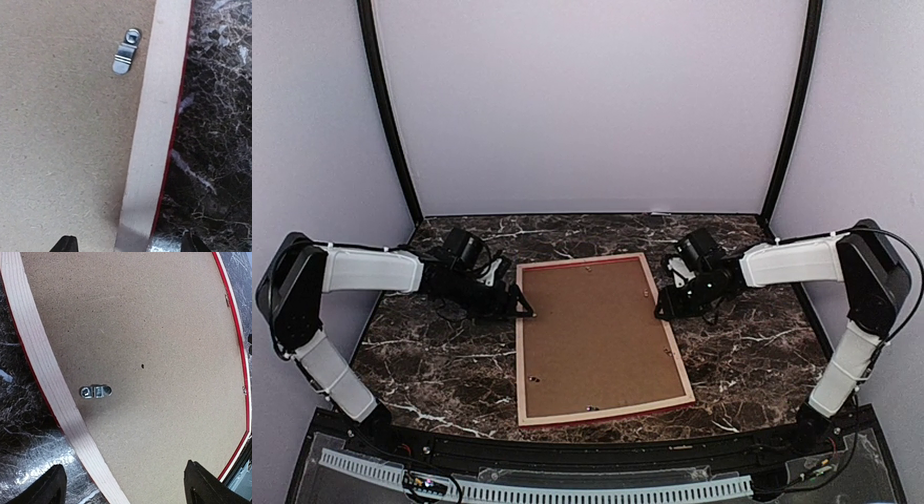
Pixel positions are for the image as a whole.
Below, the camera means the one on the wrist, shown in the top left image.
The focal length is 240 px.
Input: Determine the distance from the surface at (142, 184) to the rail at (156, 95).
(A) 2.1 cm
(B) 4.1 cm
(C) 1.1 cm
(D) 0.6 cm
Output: B
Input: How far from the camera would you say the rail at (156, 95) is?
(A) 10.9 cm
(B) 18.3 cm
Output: A
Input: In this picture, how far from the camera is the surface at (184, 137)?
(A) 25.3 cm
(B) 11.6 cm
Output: B
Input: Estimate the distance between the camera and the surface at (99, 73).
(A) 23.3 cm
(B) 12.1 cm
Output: B
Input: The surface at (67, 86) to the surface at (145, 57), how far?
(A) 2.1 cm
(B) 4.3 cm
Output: B
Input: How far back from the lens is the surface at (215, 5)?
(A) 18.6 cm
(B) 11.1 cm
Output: B
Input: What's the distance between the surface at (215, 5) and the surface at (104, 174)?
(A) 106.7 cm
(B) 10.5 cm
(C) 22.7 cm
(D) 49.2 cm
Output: B
